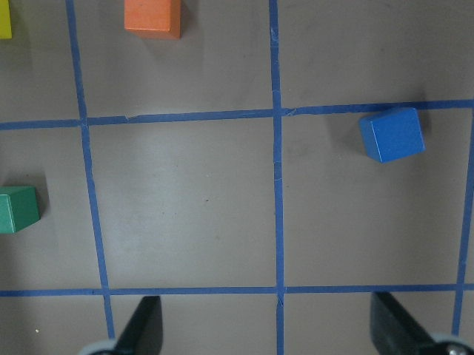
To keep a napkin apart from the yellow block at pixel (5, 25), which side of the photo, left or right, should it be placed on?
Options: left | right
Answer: right
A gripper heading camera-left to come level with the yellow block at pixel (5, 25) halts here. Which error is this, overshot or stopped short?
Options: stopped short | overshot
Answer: stopped short
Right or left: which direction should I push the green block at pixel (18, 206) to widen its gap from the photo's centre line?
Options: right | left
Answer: left
